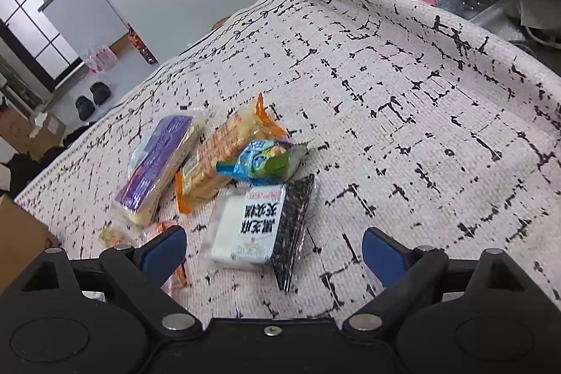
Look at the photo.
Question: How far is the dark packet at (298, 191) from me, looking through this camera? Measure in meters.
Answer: ~0.188 m

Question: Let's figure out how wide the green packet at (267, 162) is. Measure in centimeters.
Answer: ~2.9 cm

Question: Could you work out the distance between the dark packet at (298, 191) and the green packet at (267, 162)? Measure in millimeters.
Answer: ~25 mm

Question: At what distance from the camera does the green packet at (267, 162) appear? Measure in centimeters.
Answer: ~19.2 cm

